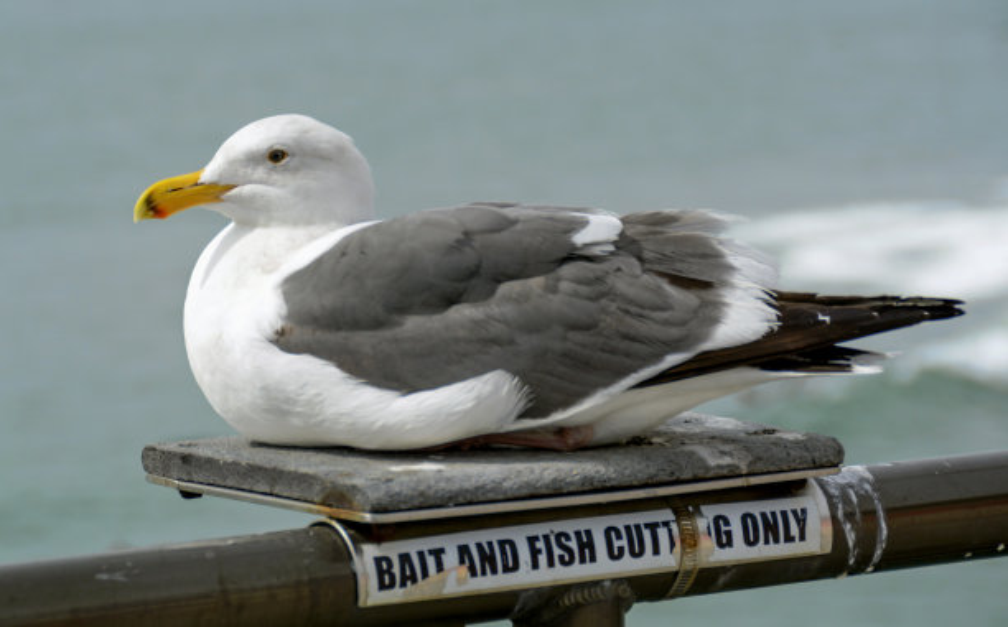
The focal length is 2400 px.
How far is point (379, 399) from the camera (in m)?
1.455
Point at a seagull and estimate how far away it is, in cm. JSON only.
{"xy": [476, 306], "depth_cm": 147.8}
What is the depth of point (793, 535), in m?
1.447
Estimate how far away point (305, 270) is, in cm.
150.5
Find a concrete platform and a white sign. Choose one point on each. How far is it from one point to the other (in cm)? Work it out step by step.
Concrete platform: at (490, 473), depth ≈ 137.7 cm
White sign: at (585, 548), depth ≈ 138.0 cm
Difference in the image plane ≈ 7.0 cm
Depth difference = 138.0 - 137.7 = 0.3 cm
Straight-line distance = √(difference in the image plane² + depth difference²) = √(7.0² + 0.3²) = 7.0 cm
